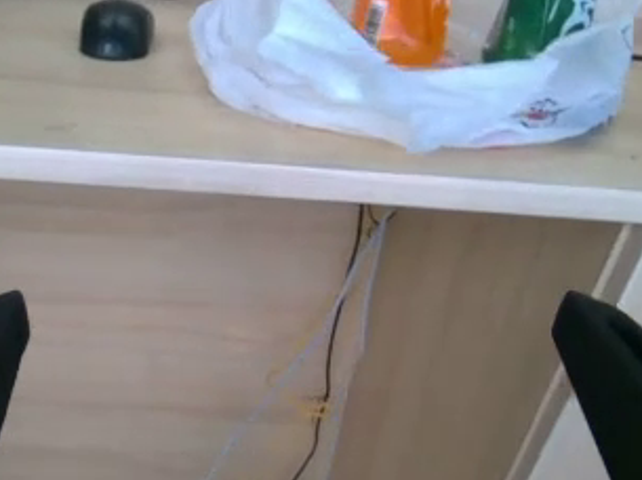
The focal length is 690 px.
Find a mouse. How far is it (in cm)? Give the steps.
Pixel: (116, 20)
Endpoints: (81, 29), (152, 29)
Span in the image = 152 - 81 = 71 px
Physical span ≈ 5.1 cm
Distance from the camera = focal length × physical span / span in the image = 690 × 5.1 / 71 = 49.6 cm
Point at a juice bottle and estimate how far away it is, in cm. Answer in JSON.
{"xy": [403, 3], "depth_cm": 45.7}
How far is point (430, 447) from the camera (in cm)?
71.0
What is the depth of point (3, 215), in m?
0.89
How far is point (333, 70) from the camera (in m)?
0.34
